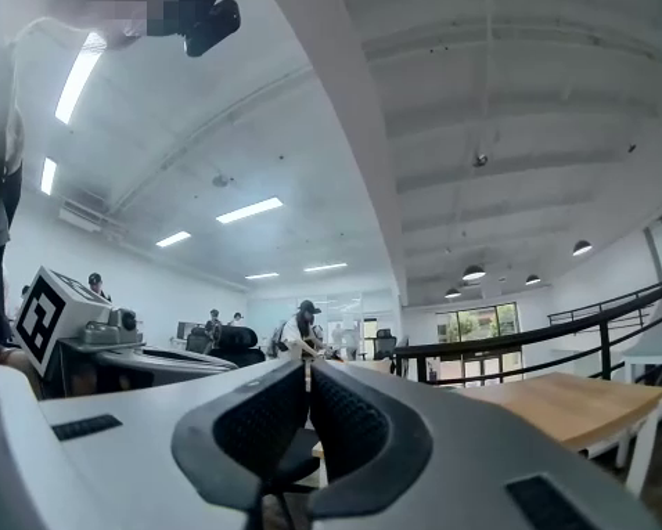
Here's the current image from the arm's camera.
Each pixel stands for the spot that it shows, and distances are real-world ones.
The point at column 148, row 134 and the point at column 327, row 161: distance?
2.60 m
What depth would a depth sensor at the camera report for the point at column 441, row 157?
2.94 m
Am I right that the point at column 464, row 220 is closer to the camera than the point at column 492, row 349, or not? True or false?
false
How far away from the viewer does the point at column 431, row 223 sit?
4.58 m
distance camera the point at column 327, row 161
3.04 m
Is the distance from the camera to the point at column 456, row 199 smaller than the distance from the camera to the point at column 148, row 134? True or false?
false
